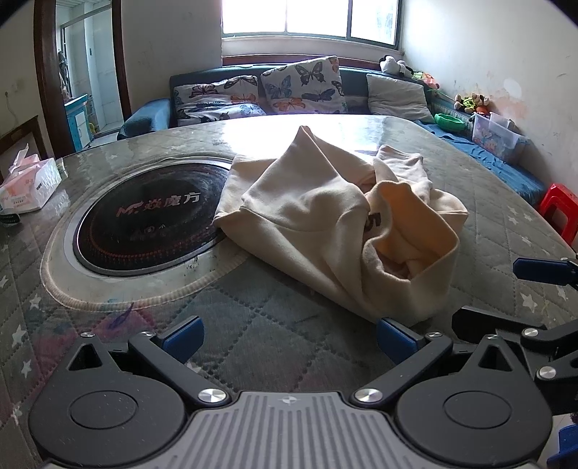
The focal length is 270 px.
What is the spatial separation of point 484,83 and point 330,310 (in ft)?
8.355

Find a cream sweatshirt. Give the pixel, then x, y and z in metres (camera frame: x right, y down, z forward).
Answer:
(325, 223), at (0.030, -0.024, 0.211)

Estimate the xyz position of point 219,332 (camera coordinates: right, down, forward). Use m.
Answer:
(-0.046, 0.053, 0.172)

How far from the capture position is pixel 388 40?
220.1 cm

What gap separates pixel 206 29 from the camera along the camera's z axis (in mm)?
1395

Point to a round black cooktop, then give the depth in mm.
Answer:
(145,212), 290 mm

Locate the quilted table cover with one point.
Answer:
[253, 325]

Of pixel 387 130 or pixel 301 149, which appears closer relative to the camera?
pixel 301 149

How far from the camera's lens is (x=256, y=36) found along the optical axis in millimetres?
1928

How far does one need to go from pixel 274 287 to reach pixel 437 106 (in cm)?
260.1

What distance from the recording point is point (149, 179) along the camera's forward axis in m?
0.355

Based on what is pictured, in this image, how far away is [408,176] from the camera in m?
0.338

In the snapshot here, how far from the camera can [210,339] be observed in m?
0.168

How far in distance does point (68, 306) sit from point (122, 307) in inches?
2.73

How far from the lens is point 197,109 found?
4.915 feet

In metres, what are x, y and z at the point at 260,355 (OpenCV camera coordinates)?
(-0.017, 0.064, 0.160)

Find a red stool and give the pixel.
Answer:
[560, 209]

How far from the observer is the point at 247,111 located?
5.088ft

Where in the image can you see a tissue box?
(29, 184)

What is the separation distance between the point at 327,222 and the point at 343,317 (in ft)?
0.246

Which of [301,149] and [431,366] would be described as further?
[301,149]

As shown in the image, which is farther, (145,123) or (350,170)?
(145,123)
